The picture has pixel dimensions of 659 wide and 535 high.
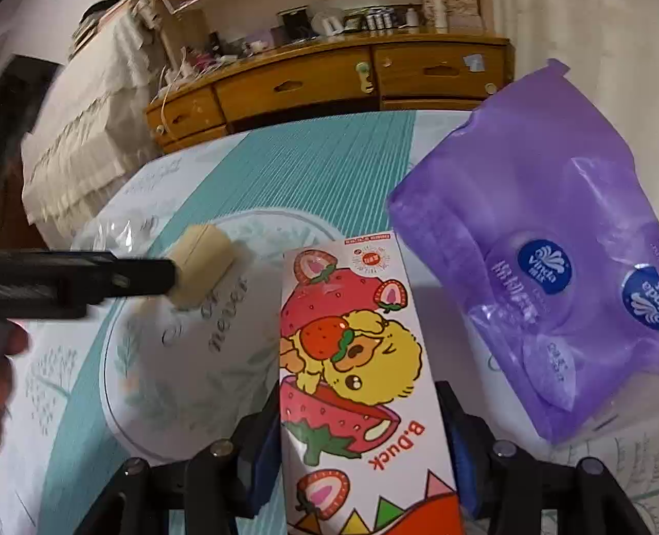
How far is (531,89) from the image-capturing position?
0.083 meters

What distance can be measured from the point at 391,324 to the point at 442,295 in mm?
63

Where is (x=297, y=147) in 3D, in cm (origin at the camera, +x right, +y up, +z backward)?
(-3.7, 13.2, -32.7)

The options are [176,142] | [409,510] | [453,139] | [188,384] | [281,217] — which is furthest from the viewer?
[176,142]

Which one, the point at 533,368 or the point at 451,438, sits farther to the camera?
the point at 533,368

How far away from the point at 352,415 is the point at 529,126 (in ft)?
0.385

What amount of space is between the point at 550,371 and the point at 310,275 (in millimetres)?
103

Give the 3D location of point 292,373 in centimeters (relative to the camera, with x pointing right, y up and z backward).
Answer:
(-1.2, -3.4, -9.9)

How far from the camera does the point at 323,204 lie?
0.770 feet

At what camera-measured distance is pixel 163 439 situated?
13.2 cm

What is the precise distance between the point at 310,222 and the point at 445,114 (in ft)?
0.759

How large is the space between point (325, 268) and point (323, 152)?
0.208m

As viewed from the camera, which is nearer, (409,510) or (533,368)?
(409,510)

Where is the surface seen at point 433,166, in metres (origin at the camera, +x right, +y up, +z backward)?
(0.040, 0.041, -0.117)

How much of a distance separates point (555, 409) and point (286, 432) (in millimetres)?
100

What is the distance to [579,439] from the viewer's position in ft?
0.280

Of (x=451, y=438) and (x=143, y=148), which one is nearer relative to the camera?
(x=451, y=438)

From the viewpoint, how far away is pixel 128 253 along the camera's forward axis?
0.894 feet

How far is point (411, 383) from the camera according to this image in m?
0.088

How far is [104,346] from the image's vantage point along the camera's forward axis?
193 mm

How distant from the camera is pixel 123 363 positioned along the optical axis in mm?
176

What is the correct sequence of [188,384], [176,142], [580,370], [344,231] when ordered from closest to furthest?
[580,370], [188,384], [344,231], [176,142]

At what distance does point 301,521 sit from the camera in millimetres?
65
